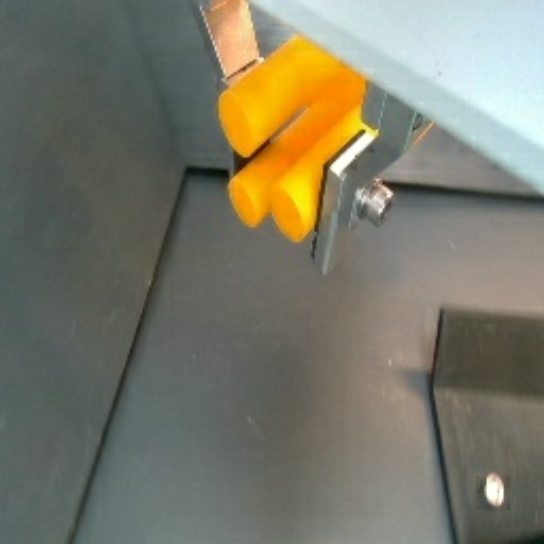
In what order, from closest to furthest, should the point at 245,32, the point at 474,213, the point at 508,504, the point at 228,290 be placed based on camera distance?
the point at 245,32 → the point at 508,504 → the point at 228,290 → the point at 474,213

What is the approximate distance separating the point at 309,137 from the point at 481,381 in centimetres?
17.3

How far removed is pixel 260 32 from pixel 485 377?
274mm

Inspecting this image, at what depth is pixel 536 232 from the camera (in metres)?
0.287

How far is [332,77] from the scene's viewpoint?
0.134m

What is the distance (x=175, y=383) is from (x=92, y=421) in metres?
0.052

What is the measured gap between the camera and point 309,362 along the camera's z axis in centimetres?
23.2

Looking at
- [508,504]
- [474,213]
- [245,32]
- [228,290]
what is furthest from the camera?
[474,213]

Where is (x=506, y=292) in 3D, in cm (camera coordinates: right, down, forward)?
(18.9, 1.1, 25.8)

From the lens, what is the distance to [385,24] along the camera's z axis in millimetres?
66

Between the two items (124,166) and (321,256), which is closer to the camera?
(321,256)

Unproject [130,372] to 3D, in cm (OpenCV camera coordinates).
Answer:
(-9.3, 5.1, 22.9)

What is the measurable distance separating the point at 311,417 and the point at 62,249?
0.585 feet

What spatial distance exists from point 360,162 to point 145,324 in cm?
19.3

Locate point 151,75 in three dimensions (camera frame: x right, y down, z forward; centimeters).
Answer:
(-10.7, -14.1, 31.1)

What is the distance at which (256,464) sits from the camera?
201mm

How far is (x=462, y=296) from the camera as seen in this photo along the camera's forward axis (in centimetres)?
25.7

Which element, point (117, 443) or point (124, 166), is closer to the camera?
point (117, 443)

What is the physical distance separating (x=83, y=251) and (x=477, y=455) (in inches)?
10.41

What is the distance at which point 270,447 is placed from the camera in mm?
205

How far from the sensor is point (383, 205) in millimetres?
107

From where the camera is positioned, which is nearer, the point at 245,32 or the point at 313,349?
the point at 245,32

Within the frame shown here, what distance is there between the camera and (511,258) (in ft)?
0.899
